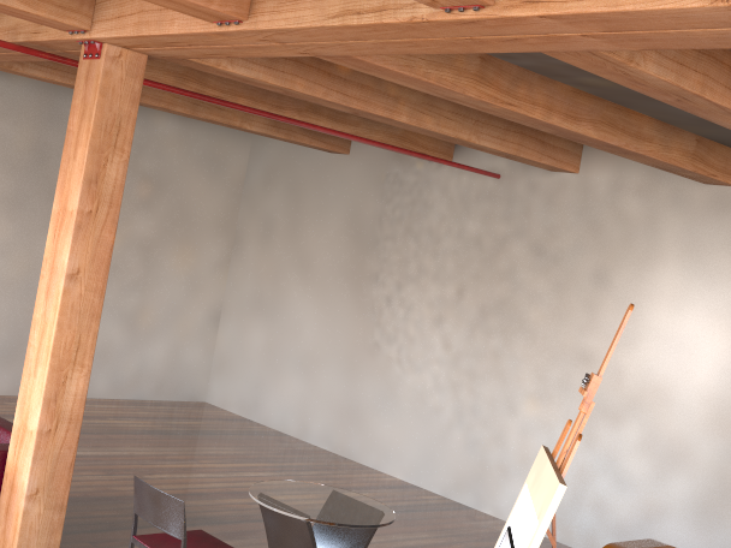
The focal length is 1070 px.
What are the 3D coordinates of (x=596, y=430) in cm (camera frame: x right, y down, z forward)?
(191, 129, 910)

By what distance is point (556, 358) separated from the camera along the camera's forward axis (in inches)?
372

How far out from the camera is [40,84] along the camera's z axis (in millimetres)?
10716

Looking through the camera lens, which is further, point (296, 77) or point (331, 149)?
point (331, 149)

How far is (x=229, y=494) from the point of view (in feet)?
28.6

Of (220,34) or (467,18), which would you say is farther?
(220,34)

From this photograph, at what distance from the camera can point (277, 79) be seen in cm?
695

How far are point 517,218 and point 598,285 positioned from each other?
1.07 meters

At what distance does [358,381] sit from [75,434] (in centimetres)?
509

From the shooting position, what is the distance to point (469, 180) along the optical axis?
406 inches

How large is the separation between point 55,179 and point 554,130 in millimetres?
6060

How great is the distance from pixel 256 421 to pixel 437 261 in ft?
10.2

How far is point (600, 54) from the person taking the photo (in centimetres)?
443

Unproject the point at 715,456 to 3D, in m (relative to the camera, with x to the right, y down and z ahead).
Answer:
(2.65, 1.37, 8.38)

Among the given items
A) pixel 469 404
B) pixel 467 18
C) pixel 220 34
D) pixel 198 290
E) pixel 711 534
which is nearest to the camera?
pixel 467 18

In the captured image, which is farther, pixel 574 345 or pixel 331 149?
pixel 331 149

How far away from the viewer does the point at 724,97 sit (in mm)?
5123

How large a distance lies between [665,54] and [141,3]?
2.72 meters

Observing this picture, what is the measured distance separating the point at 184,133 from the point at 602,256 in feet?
17.0

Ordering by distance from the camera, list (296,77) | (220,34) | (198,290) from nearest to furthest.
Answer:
(220,34) < (296,77) < (198,290)

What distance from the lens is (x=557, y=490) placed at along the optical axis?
11.0 feet

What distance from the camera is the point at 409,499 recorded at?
9786 mm

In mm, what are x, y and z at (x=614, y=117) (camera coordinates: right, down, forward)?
(1647, -1042, 7117)
